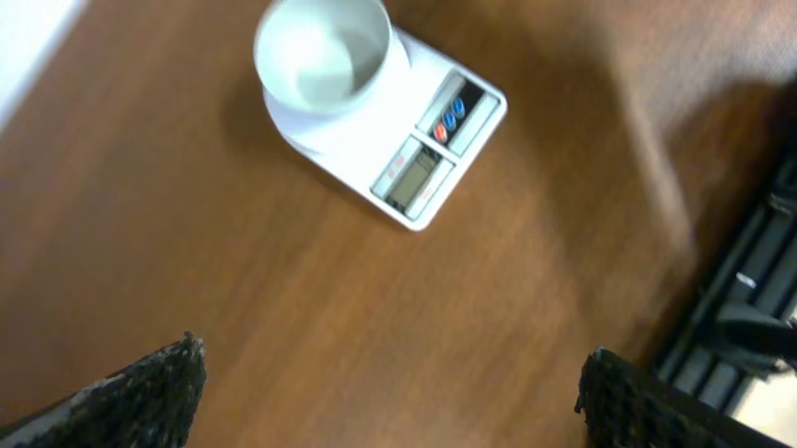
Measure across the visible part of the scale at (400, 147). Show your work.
Physical size: about 15.4 cm
Opposite edges: (334, 175), (426, 45)
Apparent size = sqrt((426 - 334)^2 + (175 - 45)^2) = 159 px
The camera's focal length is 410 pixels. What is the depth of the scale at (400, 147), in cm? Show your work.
Depth = focal length * physical size / apparent size = 410 * 15.4 / 159 = 39.7 cm
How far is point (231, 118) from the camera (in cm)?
44.0
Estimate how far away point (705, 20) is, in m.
0.374
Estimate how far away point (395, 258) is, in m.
0.388
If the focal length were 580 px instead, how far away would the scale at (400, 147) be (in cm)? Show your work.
Depth = focal length * physical size / apparent size = 580 * 15.4 / 159 = 56.2 cm
